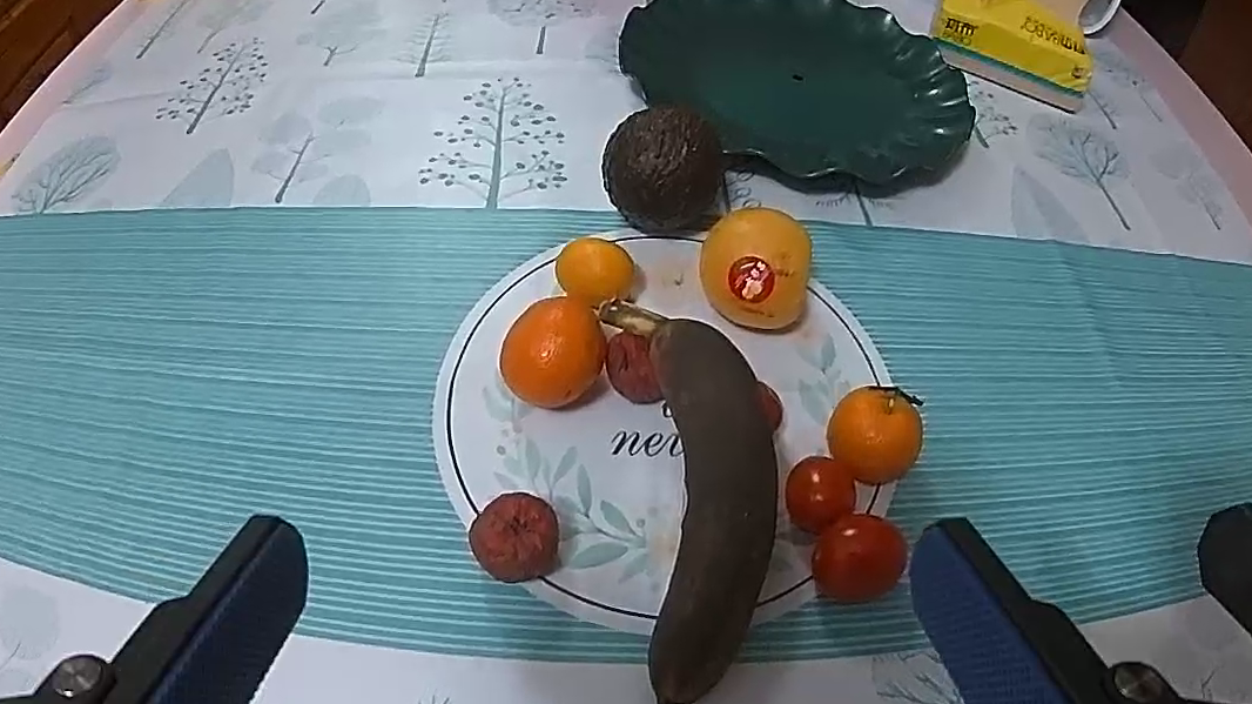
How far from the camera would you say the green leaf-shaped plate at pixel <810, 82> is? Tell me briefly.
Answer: About 46.0 centimetres.
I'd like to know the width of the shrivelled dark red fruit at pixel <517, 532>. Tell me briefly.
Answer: That'd be about 3.2 centimetres.
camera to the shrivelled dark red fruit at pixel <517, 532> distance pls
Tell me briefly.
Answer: Somewhere near 24.5 centimetres.
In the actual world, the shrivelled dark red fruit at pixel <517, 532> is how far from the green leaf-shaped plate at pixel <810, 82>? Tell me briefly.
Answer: About 36.3 centimetres.
